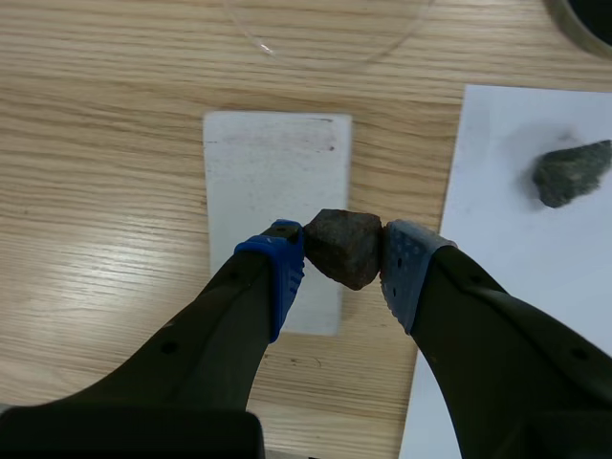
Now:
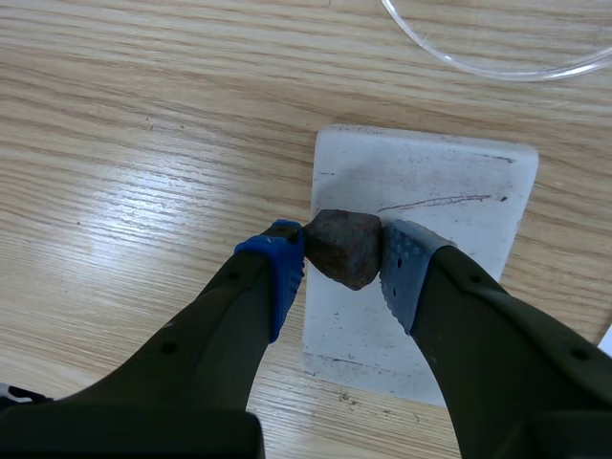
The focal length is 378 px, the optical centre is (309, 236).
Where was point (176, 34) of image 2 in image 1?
[104, 55]
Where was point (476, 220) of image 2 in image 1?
[318, 167]
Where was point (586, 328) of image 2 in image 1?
hidden
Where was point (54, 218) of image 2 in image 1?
[5, 209]
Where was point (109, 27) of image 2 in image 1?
[55, 51]
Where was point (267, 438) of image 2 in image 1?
hidden
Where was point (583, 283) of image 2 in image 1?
[412, 218]
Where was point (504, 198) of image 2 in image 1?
[332, 148]
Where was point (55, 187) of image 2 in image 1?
[8, 182]
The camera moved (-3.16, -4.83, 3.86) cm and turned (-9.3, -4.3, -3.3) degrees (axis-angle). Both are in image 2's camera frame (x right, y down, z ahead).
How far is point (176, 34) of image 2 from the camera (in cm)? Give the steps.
Match in image 1: (104, 55)
Lens distortion: small
With the camera's turn undone = (104, 55) rotated by (9.3, 4.3, 3.3) degrees = (134, -30)
Shift in y = -30 - 34 = -64 px
Pixels from centre = -30 - 236 = -266 px
Depth = (focal length · move down - pixels from centre · move ahead) / shift = (378 · (-4.83) - (-266) · 3.86) / (-64) = (-1825.74 - (-1026.76)) / (-64) = -798.98 / (-64) = 12.5 cm
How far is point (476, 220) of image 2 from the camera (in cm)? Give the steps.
Match in image 1: (318, 167)
Lens distortion: small
With the camera's turn undone = (318, 167) rotated by (9.3, 4.3, 3.3) degrees = (354, 102)
Shift in x = 354 - 476 = -122 px
Pixels from centre = 354 - 309 = 45 px
Depth = (focal length · move right - pixels from centre · move ahead) / shift = (378 · (-3.16) - 45 · 3.86) / (-122) = (-1194.48 - 173.7) / (-122) = -1368.18 / (-122) = 11.2 cm
